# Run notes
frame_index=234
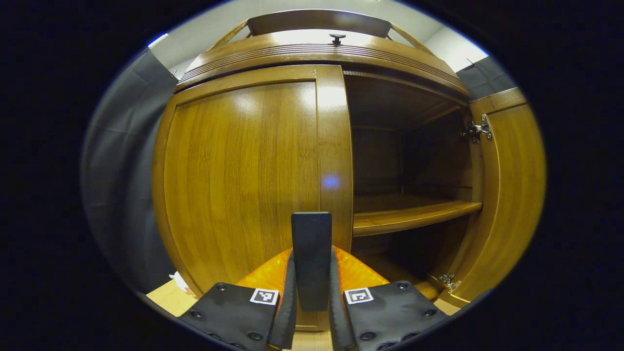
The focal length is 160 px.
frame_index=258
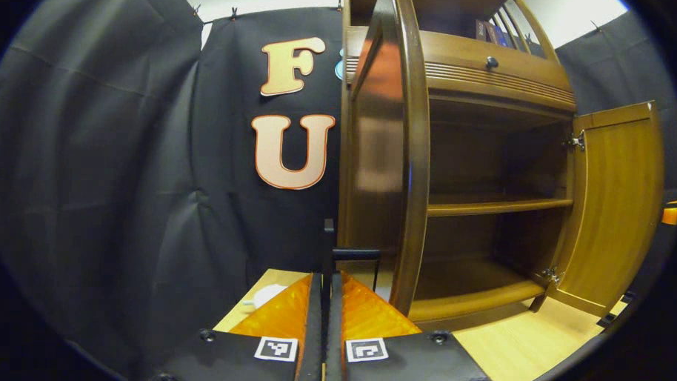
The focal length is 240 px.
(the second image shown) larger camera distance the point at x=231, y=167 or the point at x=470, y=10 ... the point at x=231, y=167
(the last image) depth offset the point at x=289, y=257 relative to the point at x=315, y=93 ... 13.9 centimeters
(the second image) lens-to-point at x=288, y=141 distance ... 91.5 centimeters
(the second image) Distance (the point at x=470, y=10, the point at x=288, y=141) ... 99.5 centimeters
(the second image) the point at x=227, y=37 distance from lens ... 87.4 centimeters
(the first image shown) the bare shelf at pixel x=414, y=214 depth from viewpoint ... 18.0 centimeters
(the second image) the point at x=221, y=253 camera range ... 96.3 centimeters
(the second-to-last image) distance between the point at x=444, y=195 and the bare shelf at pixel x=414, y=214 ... 20.7 centimeters
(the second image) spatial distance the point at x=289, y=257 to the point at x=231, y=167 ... 53.1 centimeters
